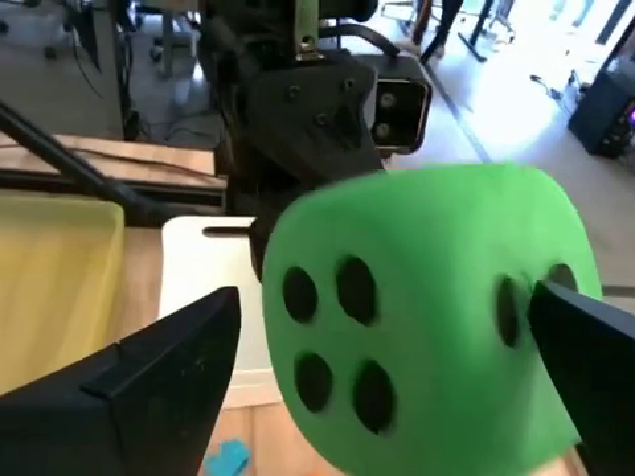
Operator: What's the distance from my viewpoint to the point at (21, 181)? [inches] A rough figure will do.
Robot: 22 in
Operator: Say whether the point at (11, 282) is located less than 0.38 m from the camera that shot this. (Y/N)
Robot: N
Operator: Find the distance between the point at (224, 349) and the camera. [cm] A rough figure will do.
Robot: 10 cm
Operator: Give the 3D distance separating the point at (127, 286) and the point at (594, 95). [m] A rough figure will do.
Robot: 3.63 m
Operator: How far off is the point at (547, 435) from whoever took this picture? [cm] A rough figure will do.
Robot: 10 cm
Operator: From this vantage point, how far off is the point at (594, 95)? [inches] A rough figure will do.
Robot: 121 in
